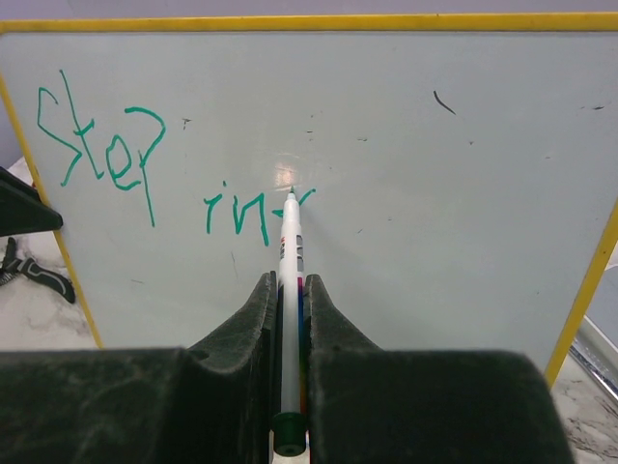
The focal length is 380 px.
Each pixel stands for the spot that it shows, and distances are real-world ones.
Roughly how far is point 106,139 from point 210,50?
92 mm

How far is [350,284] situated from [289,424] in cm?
13.4

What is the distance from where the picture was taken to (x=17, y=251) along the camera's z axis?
18.89 inches

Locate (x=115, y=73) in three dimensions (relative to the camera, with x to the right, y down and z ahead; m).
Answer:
(-0.107, -0.087, 0.203)

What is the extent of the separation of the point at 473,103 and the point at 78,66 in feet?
0.681

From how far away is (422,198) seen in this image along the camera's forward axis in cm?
18.0

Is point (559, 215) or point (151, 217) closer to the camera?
point (559, 215)

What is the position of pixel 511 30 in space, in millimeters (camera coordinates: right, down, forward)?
(74, -76, 139)

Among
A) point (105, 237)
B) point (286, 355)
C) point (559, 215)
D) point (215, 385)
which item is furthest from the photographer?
point (105, 237)

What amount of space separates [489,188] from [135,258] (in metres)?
0.232

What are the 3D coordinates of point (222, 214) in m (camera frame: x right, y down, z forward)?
(-0.053, -0.012, 0.224)

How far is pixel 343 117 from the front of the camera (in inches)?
6.86

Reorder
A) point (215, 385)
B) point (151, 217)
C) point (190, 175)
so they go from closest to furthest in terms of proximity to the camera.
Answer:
point (215, 385) → point (190, 175) → point (151, 217)

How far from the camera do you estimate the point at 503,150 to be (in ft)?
0.521

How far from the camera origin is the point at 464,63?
0.149 metres

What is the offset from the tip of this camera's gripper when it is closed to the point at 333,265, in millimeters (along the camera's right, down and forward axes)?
(18, -2, 65)

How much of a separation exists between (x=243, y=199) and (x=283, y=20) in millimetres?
93

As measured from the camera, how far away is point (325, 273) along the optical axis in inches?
8.62

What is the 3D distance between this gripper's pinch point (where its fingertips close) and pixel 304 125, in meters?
0.079

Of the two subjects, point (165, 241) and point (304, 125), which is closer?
point (304, 125)

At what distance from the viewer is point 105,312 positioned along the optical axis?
1.037 feet

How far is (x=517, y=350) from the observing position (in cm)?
20.2

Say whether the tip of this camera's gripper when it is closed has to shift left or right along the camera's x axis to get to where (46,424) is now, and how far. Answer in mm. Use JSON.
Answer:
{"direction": "left", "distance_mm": 16}

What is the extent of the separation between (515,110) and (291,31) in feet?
0.328

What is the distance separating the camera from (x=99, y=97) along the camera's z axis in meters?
0.213

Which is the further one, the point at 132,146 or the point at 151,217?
the point at 151,217

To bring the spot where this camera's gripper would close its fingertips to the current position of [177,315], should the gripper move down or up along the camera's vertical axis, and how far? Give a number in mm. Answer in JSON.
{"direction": "down", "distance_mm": 42}
